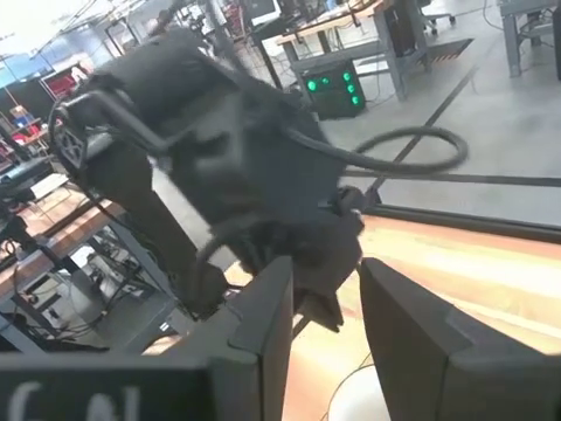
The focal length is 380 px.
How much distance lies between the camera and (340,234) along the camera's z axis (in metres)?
0.269

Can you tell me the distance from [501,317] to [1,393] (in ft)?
1.862

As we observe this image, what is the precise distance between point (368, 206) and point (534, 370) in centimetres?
80.8

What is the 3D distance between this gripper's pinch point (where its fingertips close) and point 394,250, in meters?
0.601

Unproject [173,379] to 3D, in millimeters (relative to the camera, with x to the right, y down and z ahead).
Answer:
(-10, 15, 35)

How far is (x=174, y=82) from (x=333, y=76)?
4.452m

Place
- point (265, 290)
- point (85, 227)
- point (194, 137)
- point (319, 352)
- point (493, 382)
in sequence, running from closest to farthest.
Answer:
1. point (493, 382)
2. point (265, 290)
3. point (194, 137)
4. point (319, 352)
5. point (85, 227)

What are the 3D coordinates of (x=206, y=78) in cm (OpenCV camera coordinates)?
(-4.3, -7.8, 22.9)

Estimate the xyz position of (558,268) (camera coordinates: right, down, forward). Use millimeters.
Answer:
(387, 81, 510)

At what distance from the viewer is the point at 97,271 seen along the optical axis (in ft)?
9.458

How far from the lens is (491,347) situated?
0.058m

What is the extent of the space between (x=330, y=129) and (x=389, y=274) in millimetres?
4353

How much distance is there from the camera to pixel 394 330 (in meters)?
0.079

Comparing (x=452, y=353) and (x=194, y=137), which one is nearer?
(x=452, y=353)

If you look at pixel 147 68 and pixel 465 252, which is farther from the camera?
pixel 465 252

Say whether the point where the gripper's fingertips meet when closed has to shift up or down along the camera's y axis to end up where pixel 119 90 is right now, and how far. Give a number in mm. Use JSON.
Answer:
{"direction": "up", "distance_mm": 93}

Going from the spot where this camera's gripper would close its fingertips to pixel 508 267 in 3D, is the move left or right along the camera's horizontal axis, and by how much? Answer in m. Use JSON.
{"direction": "right", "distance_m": 0.322}

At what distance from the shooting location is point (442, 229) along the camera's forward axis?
0.670 meters

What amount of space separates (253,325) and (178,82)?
20.3 centimetres

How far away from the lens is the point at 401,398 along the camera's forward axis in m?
0.077

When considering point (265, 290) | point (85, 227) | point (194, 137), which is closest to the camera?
point (265, 290)

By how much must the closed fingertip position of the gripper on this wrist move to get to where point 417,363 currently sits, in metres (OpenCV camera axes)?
(0.009, 0.009, -0.039)

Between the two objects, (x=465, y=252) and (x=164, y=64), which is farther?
(x=465, y=252)

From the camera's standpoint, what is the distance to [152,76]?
0.769 ft

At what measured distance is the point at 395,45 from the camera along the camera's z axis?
412.7cm

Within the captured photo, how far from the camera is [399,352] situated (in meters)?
0.078

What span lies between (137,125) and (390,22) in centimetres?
441.8
